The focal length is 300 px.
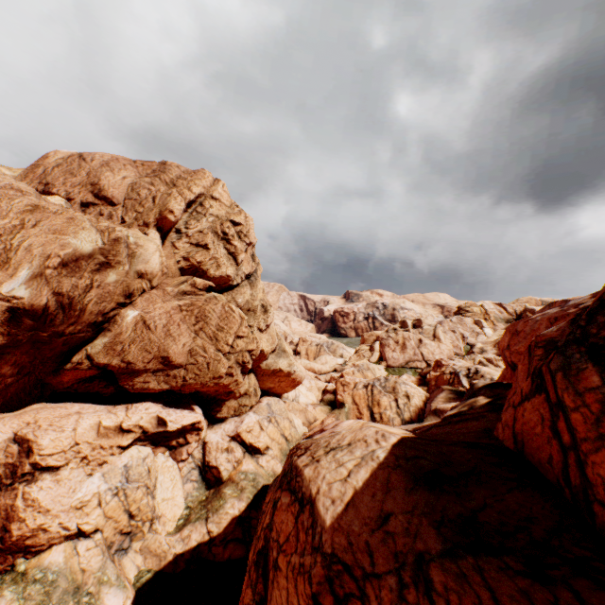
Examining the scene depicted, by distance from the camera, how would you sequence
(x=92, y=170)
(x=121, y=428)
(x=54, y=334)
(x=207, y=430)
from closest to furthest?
1. (x=54, y=334)
2. (x=121, y=428)
3. (x=92, y=170)
4. (x=207, y=430)

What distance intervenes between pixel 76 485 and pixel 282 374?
20.0m

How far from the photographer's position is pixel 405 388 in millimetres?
39594

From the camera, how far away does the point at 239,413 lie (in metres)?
33.3

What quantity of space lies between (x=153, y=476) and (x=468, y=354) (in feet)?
169

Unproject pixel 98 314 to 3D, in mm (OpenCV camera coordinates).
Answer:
(-14121, 819, 20969)

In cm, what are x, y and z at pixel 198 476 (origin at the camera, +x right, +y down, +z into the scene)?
(-974, 1641, 2847)

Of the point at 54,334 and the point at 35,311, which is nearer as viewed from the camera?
the point at 35,311

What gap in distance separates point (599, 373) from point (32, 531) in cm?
2700

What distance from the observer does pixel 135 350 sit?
22.7m

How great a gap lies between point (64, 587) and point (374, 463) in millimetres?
20469

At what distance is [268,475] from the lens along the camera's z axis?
93.4 feet

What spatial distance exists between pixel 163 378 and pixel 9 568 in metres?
12.8

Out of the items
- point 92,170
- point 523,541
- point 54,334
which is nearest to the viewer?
point 523,541

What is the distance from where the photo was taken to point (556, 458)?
9258mm

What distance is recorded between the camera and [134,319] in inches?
903

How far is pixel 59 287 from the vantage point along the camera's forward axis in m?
17.1

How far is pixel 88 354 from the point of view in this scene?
21.8 meters

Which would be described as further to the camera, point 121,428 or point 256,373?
point 256,373

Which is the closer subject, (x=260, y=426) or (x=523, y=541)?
(x=523, y=541)

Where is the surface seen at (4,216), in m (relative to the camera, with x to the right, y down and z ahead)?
(-15.51, -4.50, 15.73)

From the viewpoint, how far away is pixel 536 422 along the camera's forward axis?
10484 mm

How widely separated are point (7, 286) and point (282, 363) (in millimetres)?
24473
